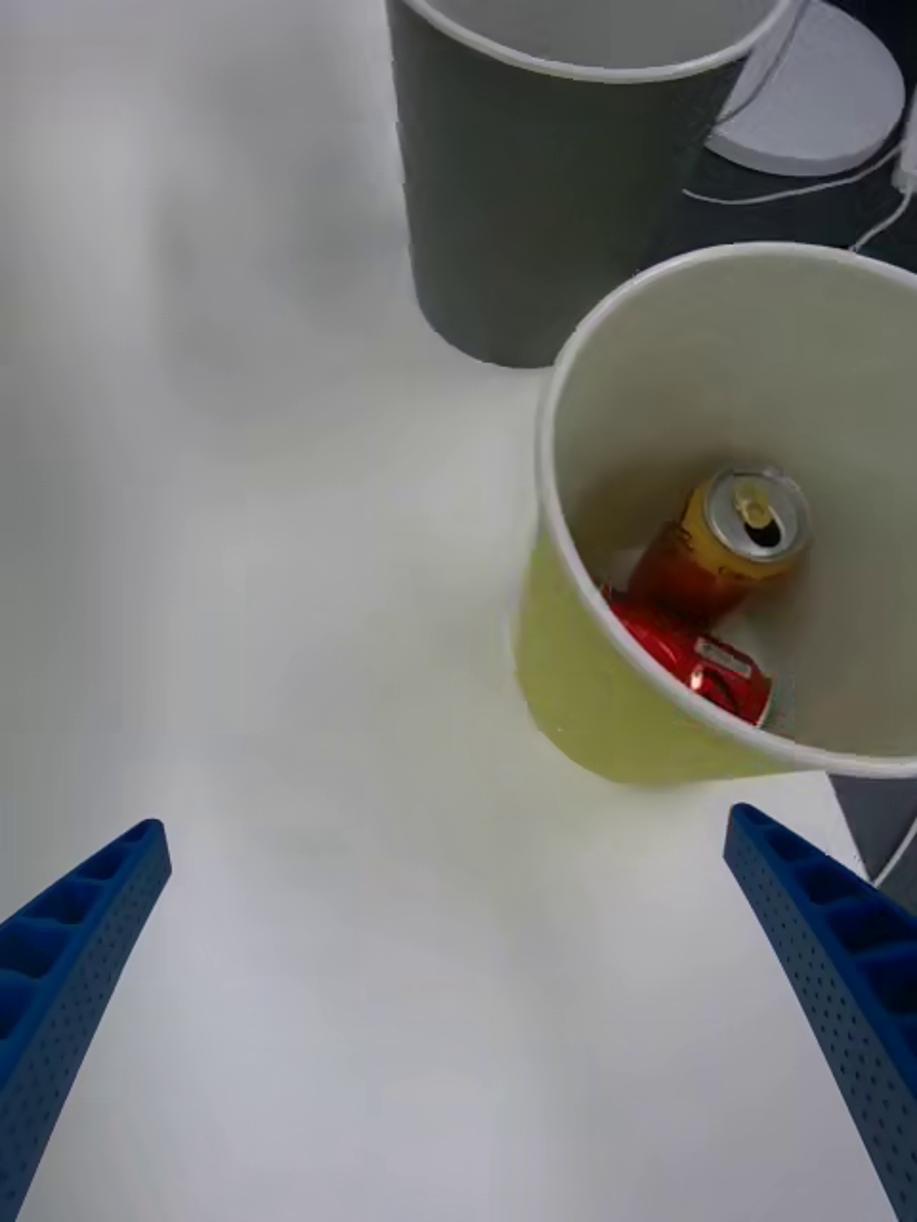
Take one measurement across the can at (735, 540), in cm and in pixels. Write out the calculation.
Real size ~ 9.4 cm
Opposite edges: (676, 612), (788, 476)
Apparent size = sqrt((788 - 676)**2 + (612 - 476)**2) = 176 px
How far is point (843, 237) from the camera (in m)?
0.677
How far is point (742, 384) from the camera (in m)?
0.349
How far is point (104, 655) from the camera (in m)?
0.460
